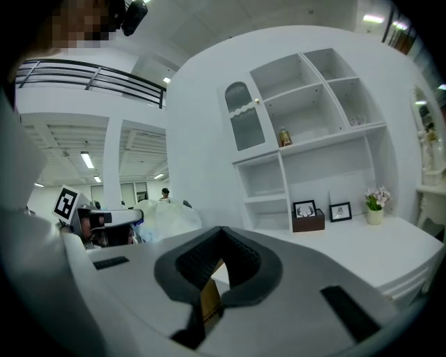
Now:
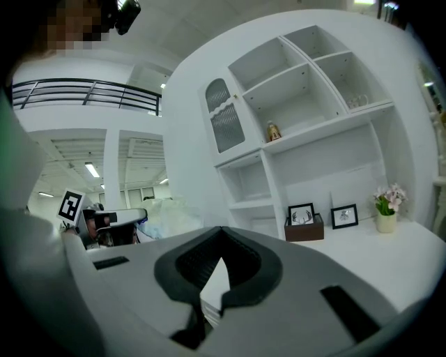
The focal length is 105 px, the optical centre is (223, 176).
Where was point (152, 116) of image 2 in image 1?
[156, 109]
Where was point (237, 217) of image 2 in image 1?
[250, 211]
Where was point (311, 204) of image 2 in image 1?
[312, 201]
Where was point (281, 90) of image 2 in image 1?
[296, 101]
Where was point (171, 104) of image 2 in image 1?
[179, 100]
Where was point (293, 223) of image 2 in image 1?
[297, 216]
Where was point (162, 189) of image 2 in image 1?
[156, 184]
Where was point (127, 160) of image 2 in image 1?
[124, 152]
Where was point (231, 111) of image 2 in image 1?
[253, 114]
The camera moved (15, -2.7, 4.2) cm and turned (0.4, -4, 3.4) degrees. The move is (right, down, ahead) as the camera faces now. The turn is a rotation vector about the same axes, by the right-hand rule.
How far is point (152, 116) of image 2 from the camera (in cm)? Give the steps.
In image 1: (156, 109)
Lens distortion: too large to triangulate
Depth by eye: about 170.7 cm
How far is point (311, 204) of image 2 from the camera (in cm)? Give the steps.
In image 1: (312, 201)
Lens distortion: too large to triangulate
Depth by eye: about 50.1 cm
